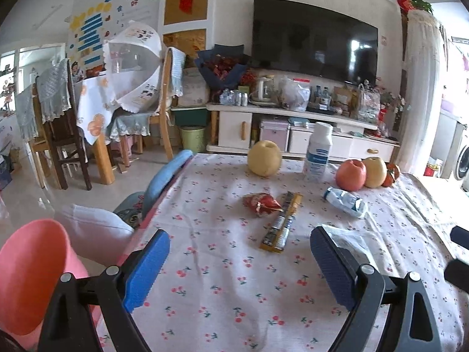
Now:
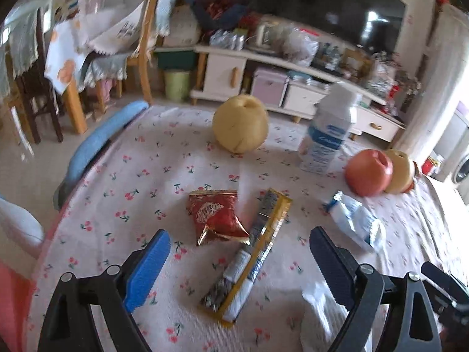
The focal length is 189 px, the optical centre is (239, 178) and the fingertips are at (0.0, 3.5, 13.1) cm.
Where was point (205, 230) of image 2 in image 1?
[259, 205]
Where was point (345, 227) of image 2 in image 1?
[337, 204]
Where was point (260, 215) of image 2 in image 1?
[285, 202]
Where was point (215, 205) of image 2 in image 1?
[261, 195]
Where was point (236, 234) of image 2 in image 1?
[276, 207]
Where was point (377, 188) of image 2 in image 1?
[358, 184]
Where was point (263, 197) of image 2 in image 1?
[285, 196]
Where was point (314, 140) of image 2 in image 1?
[310, 160]
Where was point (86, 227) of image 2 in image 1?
[177, 218]
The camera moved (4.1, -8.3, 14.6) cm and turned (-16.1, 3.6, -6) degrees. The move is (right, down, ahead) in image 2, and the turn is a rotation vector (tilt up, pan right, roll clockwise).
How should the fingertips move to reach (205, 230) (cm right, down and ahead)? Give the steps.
Same point in image 1: (259, 205)
Lens distortion: small
Without the rotation = (259, 205) rotated by (16.1, -3.6, 6) degrees = (247, 153)
Disparity in y = 153 − 230 = -77 px
Pixels from centre = 153 − 178 = -25 px
Depth = (focal length × move down − pixels from centre × move ahead) ÷ disparity = (189 × (-8.3) − (-25) × 14.6) ÷ (-77) = (-1568.7 − (-365)) ÷ (-77) = -1203.7 ÷ (-77) = 15.6 cm
Right of the camera = (x − centre x) × depth ÷ focal length = (205 − 239) × 15.6 ÷ 189 = -2.8 cm
Down from the camera = (y − centre y) × depth ÷ focal length = (230 − 178) × 15.6 ÷ 189 = 4.3 cm
Offset = (right, down, depth) − fingertips = (-2.8, 4.3, 15.6) − (0.0, 3.5, 13.1) = (-2.8, 0.8, 2.5) cm
Between the fingers? no
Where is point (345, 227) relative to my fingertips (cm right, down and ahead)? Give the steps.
Same point in image 1: (337, 204)
Lens distortion: significant, but it mostly cancels in the depth
Without the rotation = (337, 204) rotated by (16.1, -3.6, 6) degrees = (321, 160)
Disparity in y = 160 − 227 = -67 px
Pixels from centre = 160 − 178 = -18 px
Depth = (focal length × move down − pixels from centre × move ahead) ÷ disparity = (189 × (-8.3) − (-18) × 14.6) ÷ (-67) = (-1568.7 − (-262.8)) ÷ (-67) = -1305.9 ÷ (-67) = 19.5 cm
Right of the camera ≈ 12.7 cm
Down from the camera ≈ 5.8 cm
Offset = (right, down, depth) − fingertips = (12.7, 5.8, 19.5) − (0.0, 3.5, 13.1) = (12.7, 2.3, 6.4) cm
Between the fingers? no
